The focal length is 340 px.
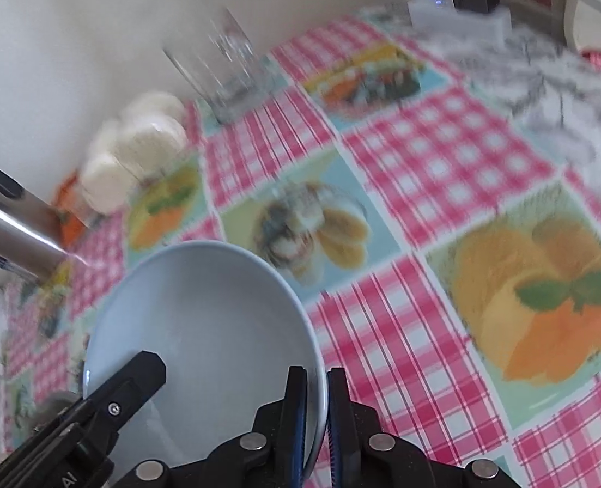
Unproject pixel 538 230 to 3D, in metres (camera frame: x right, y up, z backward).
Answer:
(0.146, 0.013, -0.169)

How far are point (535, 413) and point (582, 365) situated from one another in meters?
0.038

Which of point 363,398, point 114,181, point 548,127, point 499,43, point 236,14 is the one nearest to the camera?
point 363,398

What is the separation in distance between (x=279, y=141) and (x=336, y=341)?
0.193 meters

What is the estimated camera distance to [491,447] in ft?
0.417

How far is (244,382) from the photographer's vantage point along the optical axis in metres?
0.132

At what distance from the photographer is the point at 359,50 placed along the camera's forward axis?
0.332m

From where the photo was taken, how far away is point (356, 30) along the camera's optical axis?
359 mm

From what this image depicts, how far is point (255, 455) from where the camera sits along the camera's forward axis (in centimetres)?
6.6

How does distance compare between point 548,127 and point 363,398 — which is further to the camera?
point 548,127

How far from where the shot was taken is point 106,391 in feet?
0.352

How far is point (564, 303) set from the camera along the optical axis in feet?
0.471

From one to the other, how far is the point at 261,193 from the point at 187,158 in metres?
0.141

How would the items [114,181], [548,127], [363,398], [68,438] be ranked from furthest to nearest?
[114,181]
[548,127]
[363,398]
[68,438]

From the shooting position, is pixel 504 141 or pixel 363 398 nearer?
pixel 363 398

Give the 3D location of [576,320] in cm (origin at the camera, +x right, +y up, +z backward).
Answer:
(15.3, -3.7, -13.6)

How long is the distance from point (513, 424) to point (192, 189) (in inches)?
12.95

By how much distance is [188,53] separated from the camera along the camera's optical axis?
28.9 cm

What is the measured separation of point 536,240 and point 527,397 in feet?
0.306

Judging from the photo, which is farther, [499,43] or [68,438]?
[499,43]

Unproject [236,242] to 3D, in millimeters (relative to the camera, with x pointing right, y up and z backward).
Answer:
(-51, 2, -264)

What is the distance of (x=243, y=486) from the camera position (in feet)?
0.187
